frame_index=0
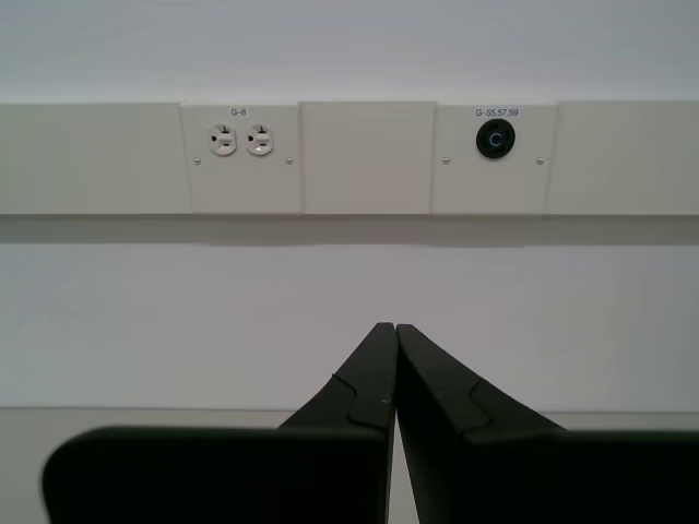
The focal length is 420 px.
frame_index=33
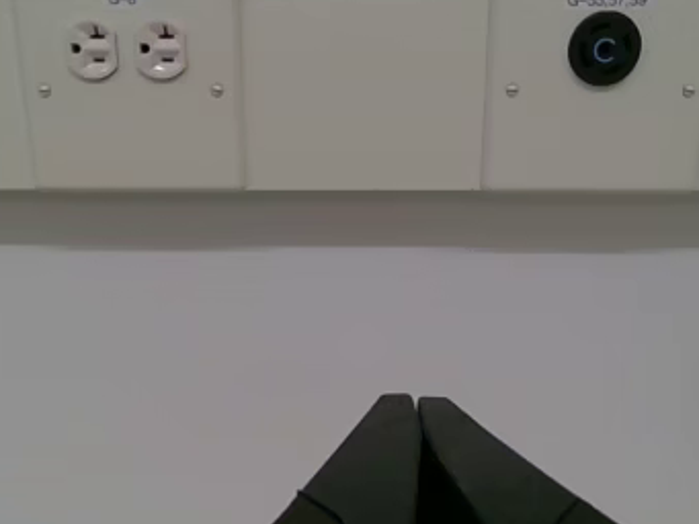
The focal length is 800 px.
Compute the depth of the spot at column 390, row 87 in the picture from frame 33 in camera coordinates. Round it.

I'd say 39 cm.

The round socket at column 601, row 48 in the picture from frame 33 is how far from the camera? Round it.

The depth is 38 cm.

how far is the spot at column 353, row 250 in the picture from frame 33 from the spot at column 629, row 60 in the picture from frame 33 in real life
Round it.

Roughly 17 cm.

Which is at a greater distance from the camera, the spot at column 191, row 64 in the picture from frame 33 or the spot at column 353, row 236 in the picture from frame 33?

The more distant is the spot at column 353, row 236 in the picture from frame 33.

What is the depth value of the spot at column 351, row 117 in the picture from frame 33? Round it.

Approximately 40 cm.

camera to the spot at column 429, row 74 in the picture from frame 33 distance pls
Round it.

That's 39 cm.

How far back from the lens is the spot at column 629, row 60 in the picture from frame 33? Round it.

Approximately 38 cm.

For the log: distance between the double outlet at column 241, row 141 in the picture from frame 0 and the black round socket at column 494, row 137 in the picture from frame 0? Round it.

Close to 23 cm.

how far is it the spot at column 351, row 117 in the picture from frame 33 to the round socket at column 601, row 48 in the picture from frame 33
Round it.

Somewhere around 12 cm.

